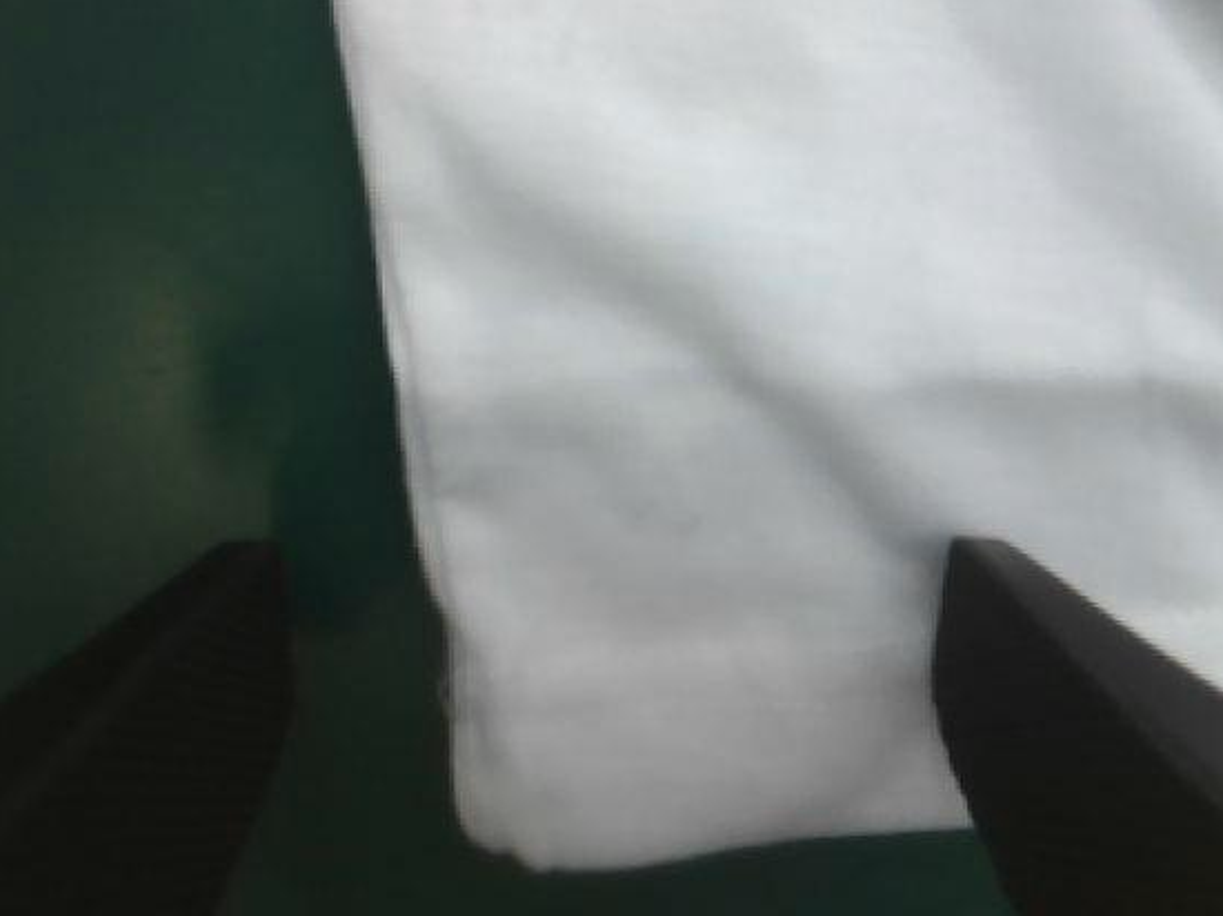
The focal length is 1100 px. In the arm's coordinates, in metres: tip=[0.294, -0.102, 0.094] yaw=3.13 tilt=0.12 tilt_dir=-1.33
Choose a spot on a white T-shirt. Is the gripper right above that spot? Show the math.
White T-shirt: at (852, 205)
Where the gripper would land: (624, 586)
Gap right in the picture ≈ 0.025 m
Gap up in the picture ≈ 0.043 m
Picture right, in the arm's axes = (cos(yaw), sin(yaw)) = (cos(3.13), sin(3.13)) = (-1.000, 0.012)
Picture up, in the arm's axes = (-sin(yaw), cos(yaw)) = (-0.012, -1.000)
Move = gap right · picture right + gap up · picture up = 0.025 · (-1.000, 0.012) + 0.043 · (-0.012, -1.000) = (-0.026, -0.043) m
Target = tip + move = (0.294, -0.102) + (-0.026, -0.043) = (0.268, -0.145) m
Distance to move = √((-0.026)² + (-0.043)²) = 0.050 m
Lined up (within 0.02 m)? 0.050 ≥ 0.02, so no
